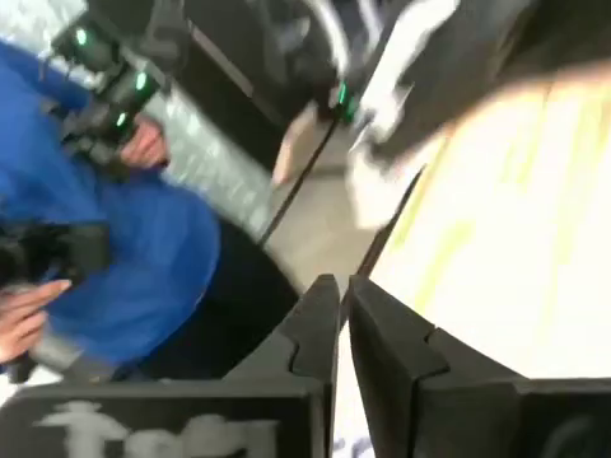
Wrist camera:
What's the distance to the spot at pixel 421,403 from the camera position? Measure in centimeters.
6.0 centimeters
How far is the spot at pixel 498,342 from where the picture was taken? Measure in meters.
0.319 meters
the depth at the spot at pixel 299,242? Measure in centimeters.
220.7 centimeters
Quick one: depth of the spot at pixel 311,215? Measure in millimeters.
2299 millimeters
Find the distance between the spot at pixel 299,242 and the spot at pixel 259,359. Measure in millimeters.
2143 millimeters
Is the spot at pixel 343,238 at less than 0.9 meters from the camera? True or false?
false
